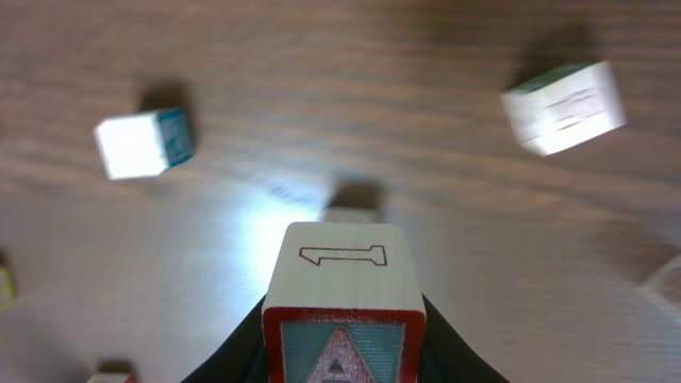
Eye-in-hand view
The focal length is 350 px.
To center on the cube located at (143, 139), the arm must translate left.
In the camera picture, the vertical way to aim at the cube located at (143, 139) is up.
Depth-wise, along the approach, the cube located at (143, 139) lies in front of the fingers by 3.8 inches.
